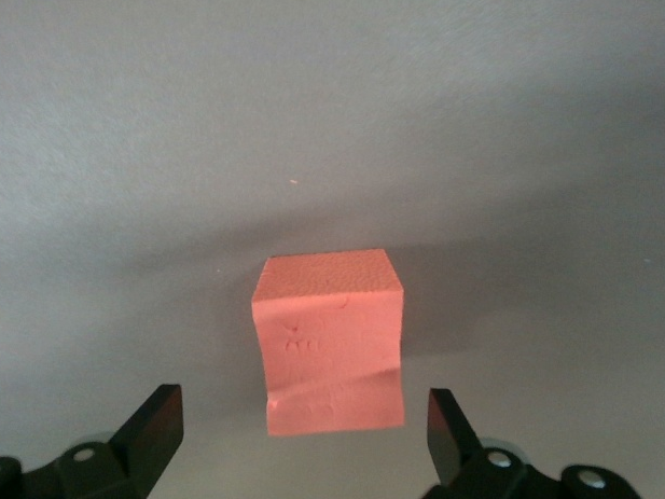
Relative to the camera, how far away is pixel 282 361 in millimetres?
166

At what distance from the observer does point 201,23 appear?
0.186 metres

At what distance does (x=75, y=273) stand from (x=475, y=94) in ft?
0.717

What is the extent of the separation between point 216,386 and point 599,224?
223 mm

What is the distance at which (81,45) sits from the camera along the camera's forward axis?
0.187 m

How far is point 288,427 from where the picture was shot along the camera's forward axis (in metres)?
0.174

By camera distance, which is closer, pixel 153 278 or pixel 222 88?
pixel 222 88

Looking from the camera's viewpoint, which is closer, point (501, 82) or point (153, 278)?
point (501, 82)

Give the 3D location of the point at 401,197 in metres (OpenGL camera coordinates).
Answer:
(0.034, 0.026, -0.208)

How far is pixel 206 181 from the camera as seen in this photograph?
0.204m

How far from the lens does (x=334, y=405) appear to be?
171 mm

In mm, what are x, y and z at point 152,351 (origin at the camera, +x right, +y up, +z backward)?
(-98, -56, -227)

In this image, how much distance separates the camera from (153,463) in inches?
4.97

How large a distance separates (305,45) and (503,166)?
0.363 ft

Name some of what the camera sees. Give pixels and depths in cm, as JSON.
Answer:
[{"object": "bare table", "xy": [306, 110], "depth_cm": 19.6}, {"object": "small matte orange foam cube", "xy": [331, 345], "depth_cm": 16.5}]

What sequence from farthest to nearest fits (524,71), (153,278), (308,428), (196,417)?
1. (196,417)
2. (153,278)
3. (524,71)
4. (308,428)

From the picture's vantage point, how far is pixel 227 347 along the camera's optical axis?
0.746 feet

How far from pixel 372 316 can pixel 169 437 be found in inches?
3.25
